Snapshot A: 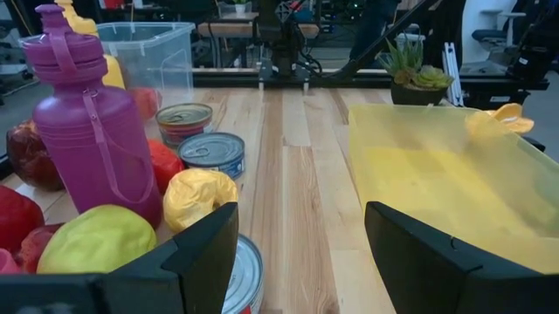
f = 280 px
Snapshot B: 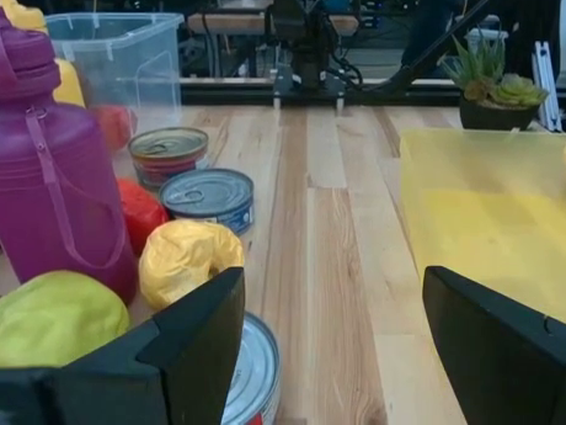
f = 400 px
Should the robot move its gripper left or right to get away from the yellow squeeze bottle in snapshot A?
right
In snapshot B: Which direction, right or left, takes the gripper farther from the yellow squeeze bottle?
right
